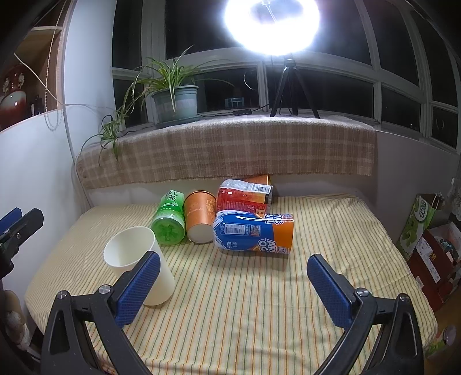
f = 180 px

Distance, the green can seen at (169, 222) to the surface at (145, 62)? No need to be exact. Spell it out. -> One thousand twenty-seven millimetres
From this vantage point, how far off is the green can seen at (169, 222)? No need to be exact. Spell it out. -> Two hundred eighty-five millimetres
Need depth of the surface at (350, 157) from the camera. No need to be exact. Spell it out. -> Three hundred thirty-four millimetres
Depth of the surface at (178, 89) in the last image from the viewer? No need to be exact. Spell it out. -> Three hundred ninety-four millimetres
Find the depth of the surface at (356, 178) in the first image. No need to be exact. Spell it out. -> Three hundred sixty millimetres
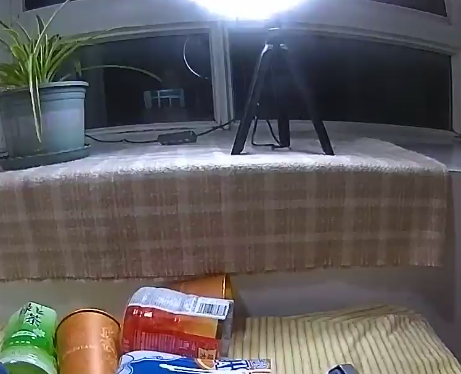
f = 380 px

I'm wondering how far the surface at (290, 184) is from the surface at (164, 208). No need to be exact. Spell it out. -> One hundred thirty-two millimetres
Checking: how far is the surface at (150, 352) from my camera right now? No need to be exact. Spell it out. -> Two hundred sixty-four millimetres
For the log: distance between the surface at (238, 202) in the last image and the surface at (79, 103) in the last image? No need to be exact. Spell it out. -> Two hundred seventy-seven millimetres
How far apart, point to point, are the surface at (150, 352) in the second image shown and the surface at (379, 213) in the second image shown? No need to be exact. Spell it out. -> Two hundred eighty-five millimetres
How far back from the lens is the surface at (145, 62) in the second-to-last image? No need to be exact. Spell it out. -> Seven hundred thirteen millimetres
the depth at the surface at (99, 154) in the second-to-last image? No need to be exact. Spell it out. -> Four hundred one millimetres
